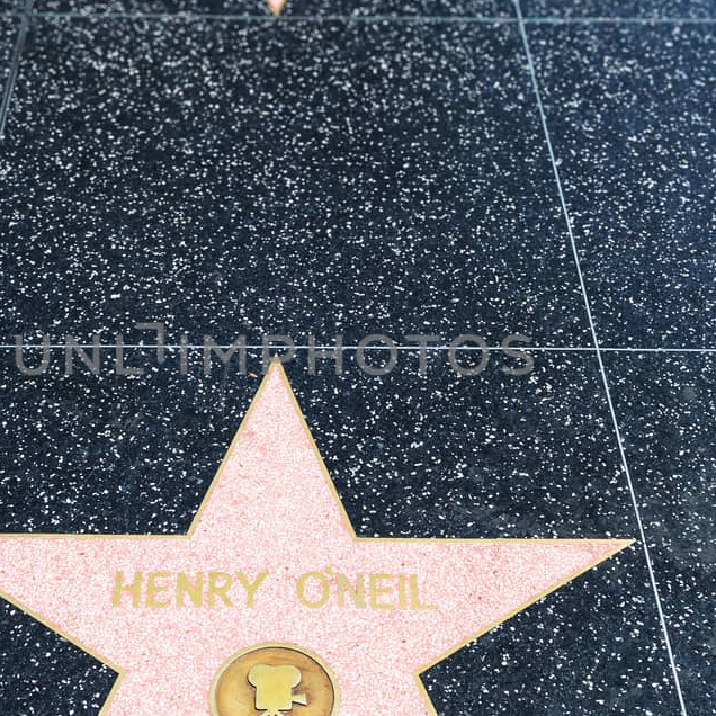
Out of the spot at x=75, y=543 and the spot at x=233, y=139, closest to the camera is the spot at x=75, y=543.
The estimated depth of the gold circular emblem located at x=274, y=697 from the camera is 8.5 feet.
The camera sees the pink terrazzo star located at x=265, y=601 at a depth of 8.8 feet.
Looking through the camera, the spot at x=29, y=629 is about 8.7 feet away.
